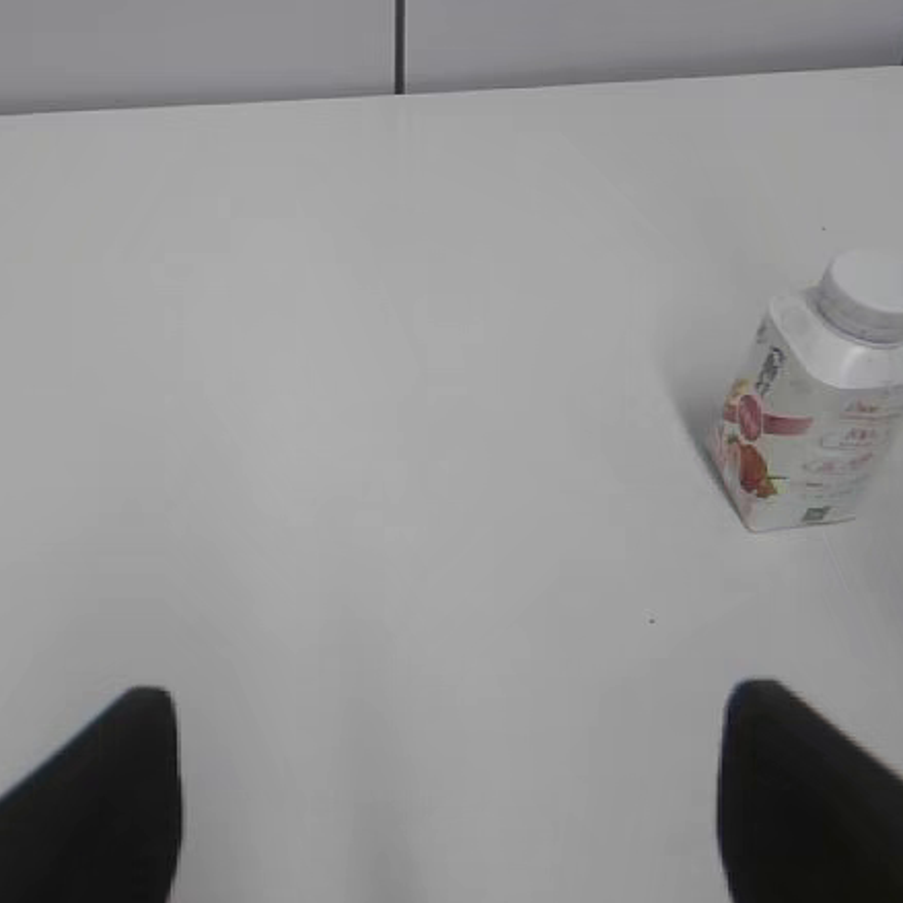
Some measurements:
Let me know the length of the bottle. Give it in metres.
~0.090 meters
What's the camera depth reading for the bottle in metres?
~0.280 meters
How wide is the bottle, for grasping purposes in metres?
~0.044 meters
